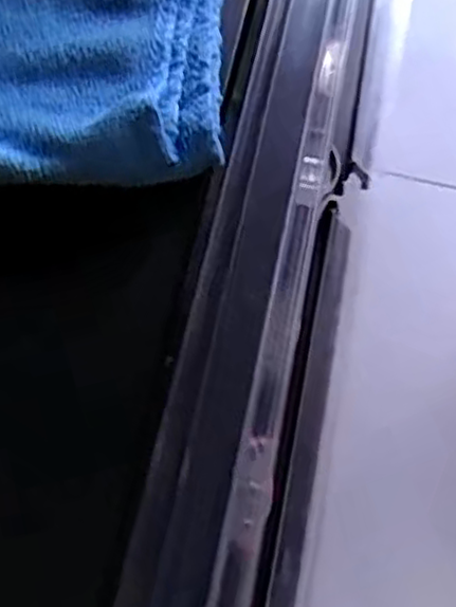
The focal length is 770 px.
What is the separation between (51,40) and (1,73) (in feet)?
0.059

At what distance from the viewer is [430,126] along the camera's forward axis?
30.60 inches

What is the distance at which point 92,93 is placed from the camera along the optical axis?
21.3 cm

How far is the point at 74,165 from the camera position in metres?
0.201

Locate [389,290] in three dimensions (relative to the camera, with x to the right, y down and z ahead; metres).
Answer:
(0.142, -0.013, 0.699)

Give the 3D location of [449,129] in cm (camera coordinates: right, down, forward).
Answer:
(22.4, -17.7, 78.7)

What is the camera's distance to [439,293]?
2.333 feet

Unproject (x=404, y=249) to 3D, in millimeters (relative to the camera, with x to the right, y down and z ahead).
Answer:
(157, -50, 702)

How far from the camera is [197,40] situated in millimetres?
224

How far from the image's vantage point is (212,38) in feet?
0.741

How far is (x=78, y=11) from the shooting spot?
0.726ft

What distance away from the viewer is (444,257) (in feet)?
2.329

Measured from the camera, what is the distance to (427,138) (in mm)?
781
